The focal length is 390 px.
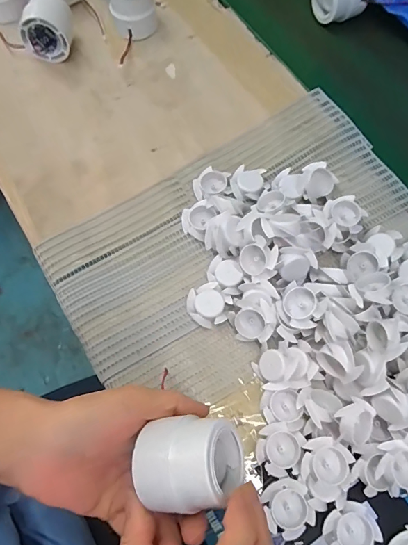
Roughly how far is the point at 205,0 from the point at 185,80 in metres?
0.12

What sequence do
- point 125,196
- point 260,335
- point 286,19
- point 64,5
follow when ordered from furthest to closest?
point 286,19, point 64,5, point 125,196, point 260,335

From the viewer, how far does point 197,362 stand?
34.8 centimetres

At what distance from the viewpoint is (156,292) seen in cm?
37.6

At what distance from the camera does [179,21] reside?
526 millimetres

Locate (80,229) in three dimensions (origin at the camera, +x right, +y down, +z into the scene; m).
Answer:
(-0.124, -0.043, 0.402)

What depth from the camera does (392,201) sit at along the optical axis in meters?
0.41

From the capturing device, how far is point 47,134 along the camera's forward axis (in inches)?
17.84

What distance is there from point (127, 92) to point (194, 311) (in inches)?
11.20

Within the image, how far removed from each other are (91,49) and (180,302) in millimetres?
350

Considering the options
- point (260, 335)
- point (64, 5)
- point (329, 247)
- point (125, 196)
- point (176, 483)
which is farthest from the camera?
point (64, 5)

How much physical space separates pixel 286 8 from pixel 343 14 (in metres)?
0.09

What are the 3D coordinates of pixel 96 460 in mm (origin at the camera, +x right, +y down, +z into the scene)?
(-64, 112, 227)

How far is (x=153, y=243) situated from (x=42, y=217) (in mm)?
117

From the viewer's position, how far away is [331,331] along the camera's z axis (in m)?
0.31

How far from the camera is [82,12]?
0.53 meters

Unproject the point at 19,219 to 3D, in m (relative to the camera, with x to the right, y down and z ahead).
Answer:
(-0.187, -0.053, 0.405)

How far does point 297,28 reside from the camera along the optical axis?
54.8cm

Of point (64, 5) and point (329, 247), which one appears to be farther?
point (64, 5)

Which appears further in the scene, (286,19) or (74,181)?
(286,19)

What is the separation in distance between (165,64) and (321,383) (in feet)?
1.36

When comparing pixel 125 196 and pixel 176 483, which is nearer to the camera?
pixel 176 483

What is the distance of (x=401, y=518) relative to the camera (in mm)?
295
